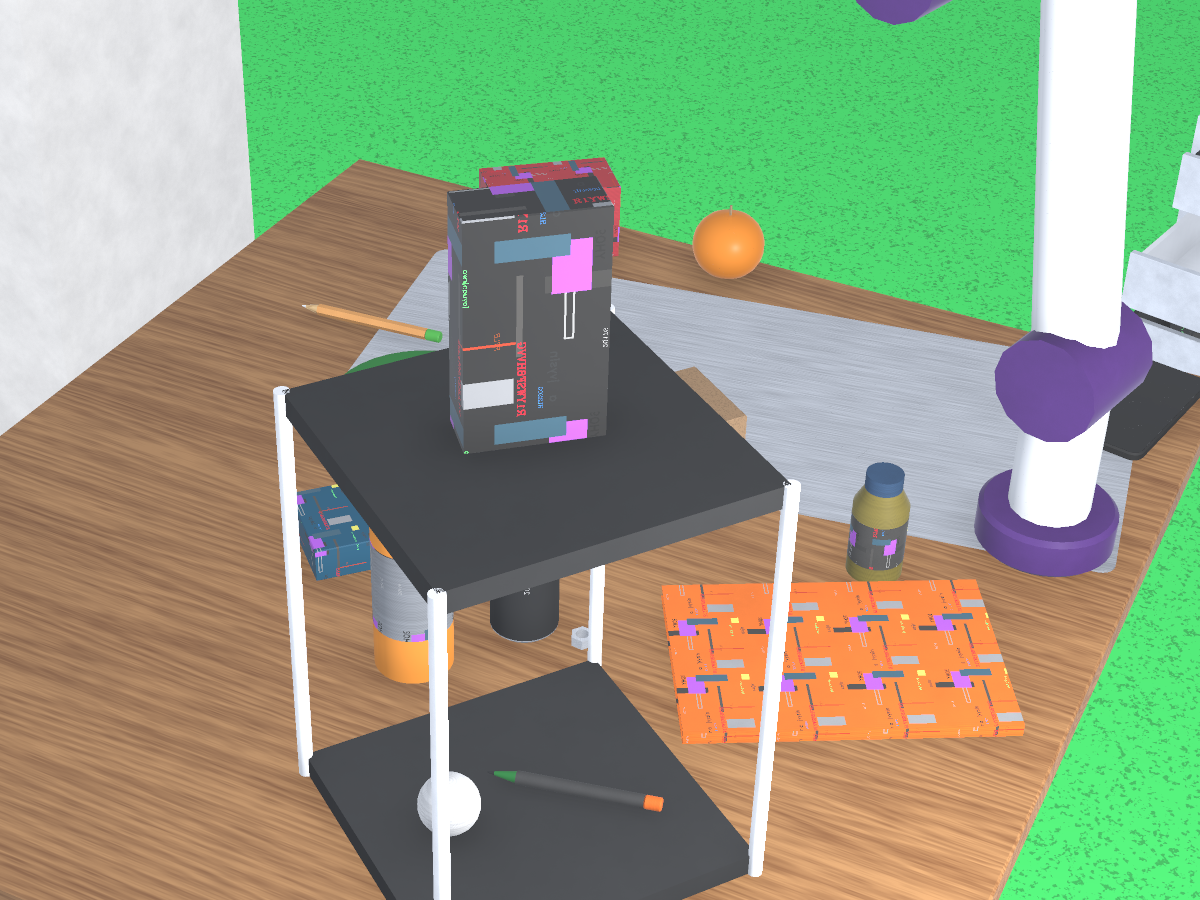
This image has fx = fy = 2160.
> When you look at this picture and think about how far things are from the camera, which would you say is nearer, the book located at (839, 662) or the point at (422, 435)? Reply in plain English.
The point at (422, 435).
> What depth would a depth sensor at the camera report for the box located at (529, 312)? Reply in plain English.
I'd estimate 1.24 m.
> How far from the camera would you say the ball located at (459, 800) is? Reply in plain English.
About 1.43 m.
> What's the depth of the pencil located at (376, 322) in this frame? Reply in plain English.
I'd estimate 2.00 m.
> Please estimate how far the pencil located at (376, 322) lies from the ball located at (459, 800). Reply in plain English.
~0.69 m
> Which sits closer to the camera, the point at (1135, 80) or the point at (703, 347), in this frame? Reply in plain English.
The point at (703, 347) sits closer.
